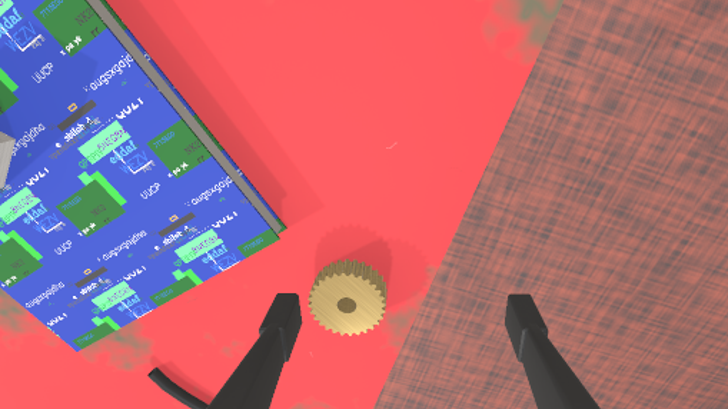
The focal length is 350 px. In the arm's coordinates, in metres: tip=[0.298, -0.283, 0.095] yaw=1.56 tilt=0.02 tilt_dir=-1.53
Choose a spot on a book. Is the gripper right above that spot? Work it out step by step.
Book: at (102, 155)
Going straight down, the gripper lands at: (406, 212)
Offset right in the image ≈ -0.126 m
Offset up in the image ≈ 0.032 m
Image right, in the arm's axes = (cos(yaw), sin(yaw)) = (cos(1.56), sin(1.56)) = (0.011, 1.000)
Image up, in the arm's axes = (-sin(yaw), cos(yaw)) = (-1.000, 0.011)
Move = offset right × image right + offset up × image up = -0.126 × (0.011, 1.000) + 0.032 × (-1.000, 0.011) = (-0.033, -0.126) m
New position = tip + move = (0.298, -0.283) + (-0.033, -0.126) = (0.265, -0.409) m
Length of the move = √((-0.033)² + (-0.126)²) = 0.130 m
Lined up (within 0.02 m)? 0.130 ≥ 0.02, so no
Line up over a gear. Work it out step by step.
Gear: at (352, 286)
Going straight down, the gripper lands at: (406, 212)
Offset right in the image ≈ -0.026 m
Offset up in the image ≈ -0.033 m
Image right, in the arm's axes = (cos(yaw), sin(yaw)) = (cos(1.56), sin(1.56)) = (0.011, 1.000)
Image up, in the arm's axes = (-sin(yaw), cos(yaw)) = (-1.000, 0.011)
Move = offset right × image right + offset up × image up = -0.026 × (0.011, 1.000) + (-0.033) × (-1.000, 0.011) = (0.033, -0.026) m
New position = tip + move = (0.298, -0.283) + (0.033, -0.026) = (0.331, -0.309) m
Length of the move = √(0.033² + (-0.026)²) = 0.042 m
Lined up before the move (within 0.02 m)? 0.042 ≥ 0.02, so no
